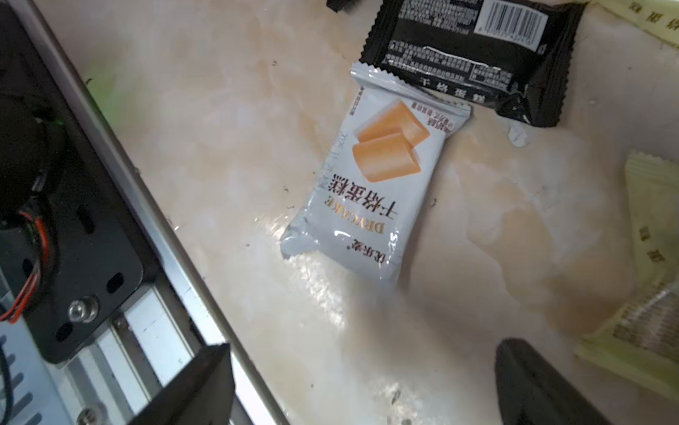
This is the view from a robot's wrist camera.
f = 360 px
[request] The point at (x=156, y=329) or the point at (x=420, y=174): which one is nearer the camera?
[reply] The point at (x=420, y=174)
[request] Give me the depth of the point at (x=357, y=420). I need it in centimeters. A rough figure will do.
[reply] ~17 cm
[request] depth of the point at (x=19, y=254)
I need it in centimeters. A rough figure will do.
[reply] ~20 cm
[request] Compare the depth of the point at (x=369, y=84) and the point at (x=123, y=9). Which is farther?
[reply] The point at (x=123, y=9)
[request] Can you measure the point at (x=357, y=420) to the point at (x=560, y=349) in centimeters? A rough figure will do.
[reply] ~9 cm
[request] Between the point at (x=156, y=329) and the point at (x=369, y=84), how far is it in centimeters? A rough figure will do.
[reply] ~15 cm
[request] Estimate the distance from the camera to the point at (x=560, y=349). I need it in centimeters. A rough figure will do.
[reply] ~15 cm
